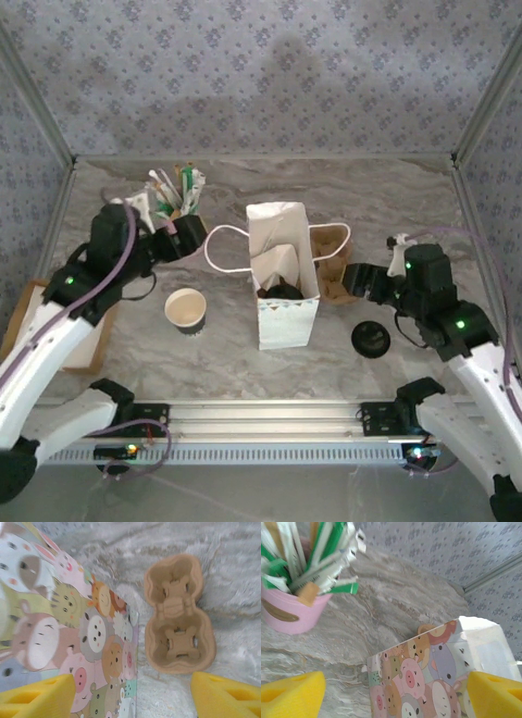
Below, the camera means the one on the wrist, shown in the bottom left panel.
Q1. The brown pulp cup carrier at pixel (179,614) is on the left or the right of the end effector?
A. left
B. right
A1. B.

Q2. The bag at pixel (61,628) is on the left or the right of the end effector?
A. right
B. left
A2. B.

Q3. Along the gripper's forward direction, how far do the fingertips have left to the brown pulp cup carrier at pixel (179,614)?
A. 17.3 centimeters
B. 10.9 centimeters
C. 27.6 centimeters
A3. A.

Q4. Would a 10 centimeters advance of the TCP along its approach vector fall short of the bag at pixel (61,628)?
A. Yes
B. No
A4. B.

